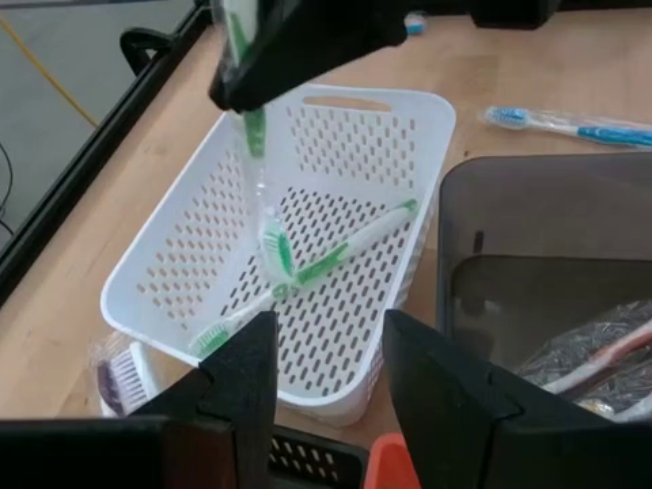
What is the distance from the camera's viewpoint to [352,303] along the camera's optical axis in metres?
0.28

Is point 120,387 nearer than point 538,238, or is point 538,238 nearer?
point 120,387

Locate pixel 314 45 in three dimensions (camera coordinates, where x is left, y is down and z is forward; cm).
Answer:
(0.5, -8.2, 18.1)

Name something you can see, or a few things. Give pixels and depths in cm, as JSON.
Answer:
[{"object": "blue toothbrush", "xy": [582, 129], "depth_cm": 33.1}, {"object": "green wrapped toothbrush", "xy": [253, 141], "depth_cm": 19.3}, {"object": "white perforated basket", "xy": [189, 231], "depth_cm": 27.6}]

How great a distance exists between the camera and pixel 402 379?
0.300 feet

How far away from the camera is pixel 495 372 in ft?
0.25

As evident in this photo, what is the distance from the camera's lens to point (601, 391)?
0.712ft

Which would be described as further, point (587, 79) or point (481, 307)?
point (587, 79)

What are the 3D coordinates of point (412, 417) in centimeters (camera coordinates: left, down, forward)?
(-1.7, 3.4, 8.7)

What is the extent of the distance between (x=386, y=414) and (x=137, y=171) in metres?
0.31

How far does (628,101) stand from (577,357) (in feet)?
0.72

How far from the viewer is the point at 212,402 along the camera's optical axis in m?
0.06

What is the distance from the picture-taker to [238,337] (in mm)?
87

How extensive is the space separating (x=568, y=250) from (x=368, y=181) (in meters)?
0.13

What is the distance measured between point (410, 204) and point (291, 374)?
5.51 inches

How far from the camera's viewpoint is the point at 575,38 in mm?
396

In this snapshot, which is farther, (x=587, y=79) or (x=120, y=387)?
(x=587, y=79)

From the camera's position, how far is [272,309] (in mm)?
293
